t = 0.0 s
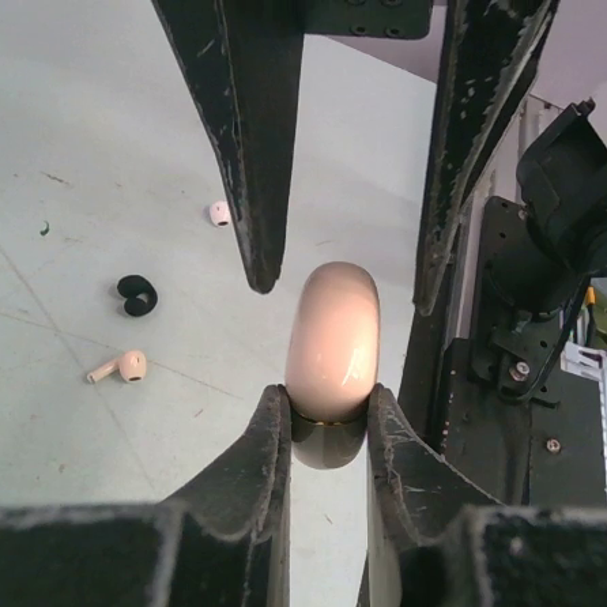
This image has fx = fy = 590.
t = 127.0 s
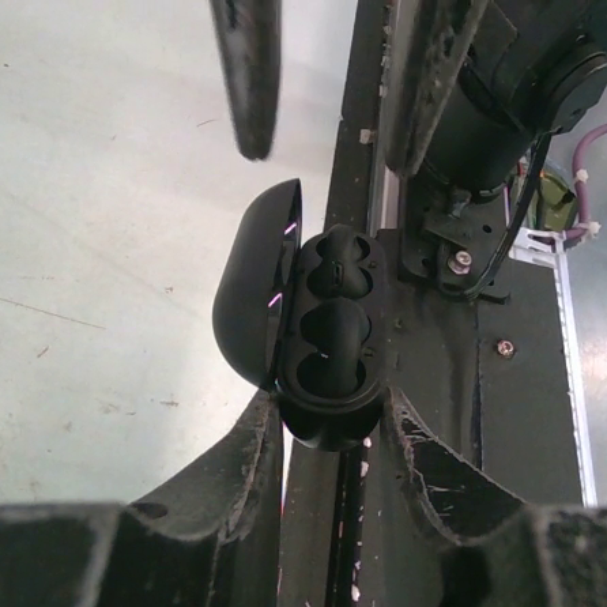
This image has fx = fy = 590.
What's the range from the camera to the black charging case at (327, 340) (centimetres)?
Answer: Around 12.7 centimeters
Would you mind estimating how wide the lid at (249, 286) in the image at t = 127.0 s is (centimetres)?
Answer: Around 1.4 centimeters
